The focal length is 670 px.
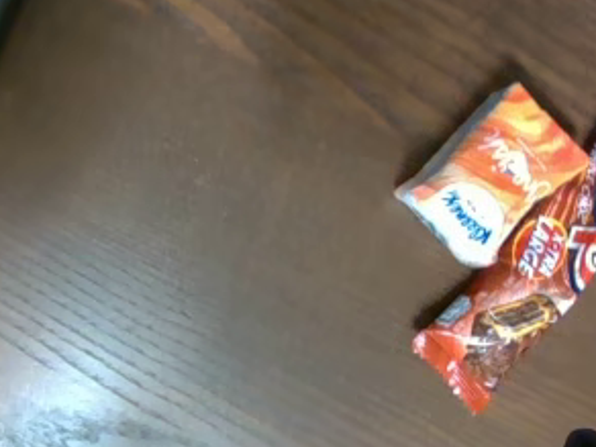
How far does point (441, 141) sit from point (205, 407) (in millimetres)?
180

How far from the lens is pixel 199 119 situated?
0.329m

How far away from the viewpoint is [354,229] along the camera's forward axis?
0.339 m

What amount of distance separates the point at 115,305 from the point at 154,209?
5.3 centimetres

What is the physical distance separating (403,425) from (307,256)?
3.97 inches

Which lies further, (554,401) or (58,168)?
(554,401)

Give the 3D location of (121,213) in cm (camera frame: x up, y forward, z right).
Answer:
(0.5, 32.6, -8.9)

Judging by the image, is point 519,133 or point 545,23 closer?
point 519,133

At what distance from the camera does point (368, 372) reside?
34.3 cm

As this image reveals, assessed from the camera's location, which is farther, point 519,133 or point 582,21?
point 582,21

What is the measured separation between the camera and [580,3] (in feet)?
1.137

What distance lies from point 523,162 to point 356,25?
10.4 centimetres

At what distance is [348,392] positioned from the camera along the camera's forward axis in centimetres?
34.2

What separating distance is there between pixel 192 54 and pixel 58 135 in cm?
7.9

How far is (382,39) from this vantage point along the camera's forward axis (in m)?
0.337

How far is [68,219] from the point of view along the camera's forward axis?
0.324m

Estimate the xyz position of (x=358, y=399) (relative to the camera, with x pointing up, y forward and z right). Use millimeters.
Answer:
(-90, 343, 30)

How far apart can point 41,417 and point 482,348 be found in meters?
0.222

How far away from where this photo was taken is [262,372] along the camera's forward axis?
1.107 ft

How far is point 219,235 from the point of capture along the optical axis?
13.07 inches

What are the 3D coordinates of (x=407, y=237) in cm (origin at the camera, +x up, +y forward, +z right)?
(-0.7, 34.2, 5.4)
